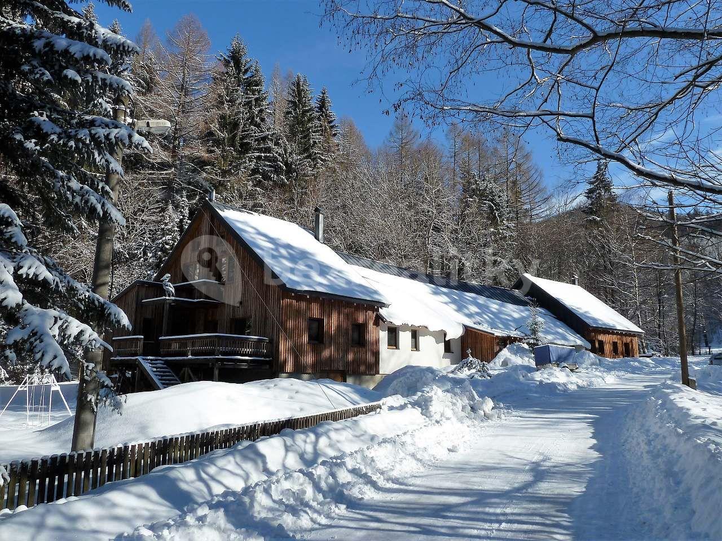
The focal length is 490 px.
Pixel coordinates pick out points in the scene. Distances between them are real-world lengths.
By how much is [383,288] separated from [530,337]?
10.1m

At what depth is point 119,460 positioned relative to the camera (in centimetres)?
714

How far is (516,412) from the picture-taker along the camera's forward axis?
1356 centimetres

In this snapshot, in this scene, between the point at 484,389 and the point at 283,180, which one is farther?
the point at 283,180

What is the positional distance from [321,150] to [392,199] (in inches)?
333

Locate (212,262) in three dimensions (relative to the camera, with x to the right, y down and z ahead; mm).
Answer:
(-7119, -393, 23781)

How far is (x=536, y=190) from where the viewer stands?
4866cm

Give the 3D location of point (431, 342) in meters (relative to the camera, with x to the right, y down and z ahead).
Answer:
(3.87, 3.93, 27.03)

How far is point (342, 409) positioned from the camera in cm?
1207

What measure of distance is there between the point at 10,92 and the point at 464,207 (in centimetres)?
4331

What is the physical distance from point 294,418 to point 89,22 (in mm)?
7885

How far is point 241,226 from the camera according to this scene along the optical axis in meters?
22.9

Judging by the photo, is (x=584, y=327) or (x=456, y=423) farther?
(x=584, y=327)

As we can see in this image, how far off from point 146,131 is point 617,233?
10.3 metres

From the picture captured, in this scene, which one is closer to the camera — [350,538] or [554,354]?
[350,538]

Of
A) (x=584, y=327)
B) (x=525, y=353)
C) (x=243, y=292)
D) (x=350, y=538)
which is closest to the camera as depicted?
(x=350, y=538)

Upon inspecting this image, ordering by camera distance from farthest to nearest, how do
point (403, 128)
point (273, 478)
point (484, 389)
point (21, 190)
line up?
point (403, 128)
point (484, 389)
point (21, 190)
point (273, 478)

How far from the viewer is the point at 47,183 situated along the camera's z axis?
6891mm

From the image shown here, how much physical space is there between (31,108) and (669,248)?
8.65 meters

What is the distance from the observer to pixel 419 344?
2641 centimetres

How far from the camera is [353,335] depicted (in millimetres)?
23109

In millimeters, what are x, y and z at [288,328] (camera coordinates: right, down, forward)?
(-2949, 2352, 20125)

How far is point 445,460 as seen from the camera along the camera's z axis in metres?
8.16
